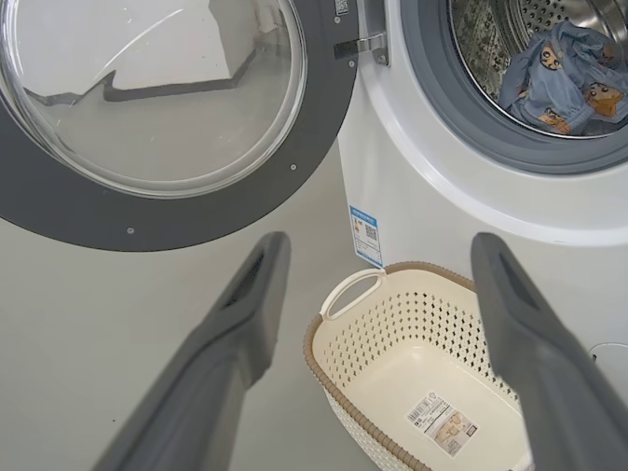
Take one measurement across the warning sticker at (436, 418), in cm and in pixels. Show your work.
Actual size ≈ 6.9 cm
Endpoints: (419, 403), (466, 443)
Size in the image = √((466 - 419)² + (443 - 403)²) = 62 px
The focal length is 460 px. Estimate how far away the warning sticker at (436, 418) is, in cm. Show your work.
Distance = focal length · actual size / size in the image = 460 · 6.9 / 62 = 51.2 cm
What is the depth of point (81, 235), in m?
0.46
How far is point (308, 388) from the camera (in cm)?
60.4
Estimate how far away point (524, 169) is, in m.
0.49
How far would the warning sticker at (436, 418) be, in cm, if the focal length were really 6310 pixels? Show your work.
Distance = focal length · actual size / size in the image = 6310 · 6.9 / 62 = 702.2 cm
